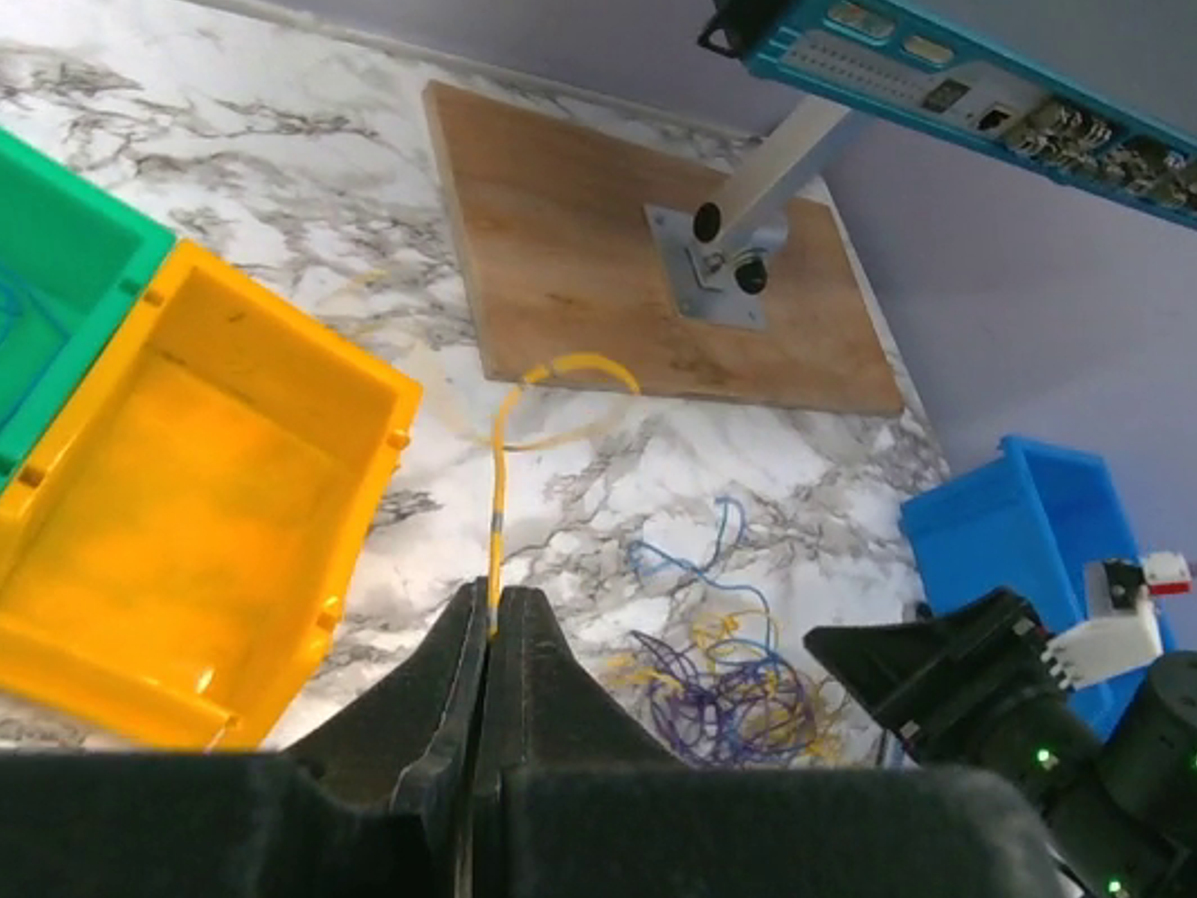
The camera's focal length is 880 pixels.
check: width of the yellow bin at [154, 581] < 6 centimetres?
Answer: no
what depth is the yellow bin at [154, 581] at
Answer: 37.8 centimetres
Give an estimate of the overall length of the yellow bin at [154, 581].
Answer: 18.1 centimetres
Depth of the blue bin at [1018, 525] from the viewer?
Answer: 65.0 centimetres
